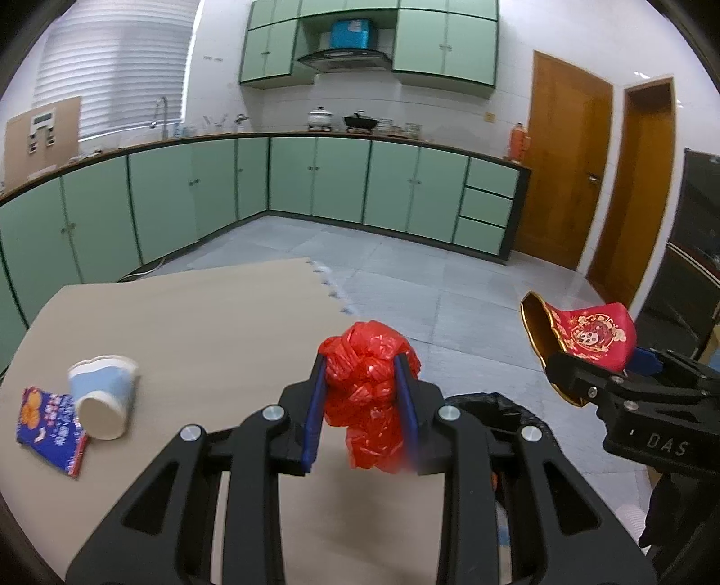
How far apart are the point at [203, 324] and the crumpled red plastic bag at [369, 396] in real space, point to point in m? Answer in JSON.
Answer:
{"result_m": 0.26}
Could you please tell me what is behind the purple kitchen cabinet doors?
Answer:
The cabinet doors are green, not purple, and they're closed.
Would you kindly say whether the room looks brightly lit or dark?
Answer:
Brightly lit
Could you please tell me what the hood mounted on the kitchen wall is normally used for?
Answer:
Drawing away cooking fumes
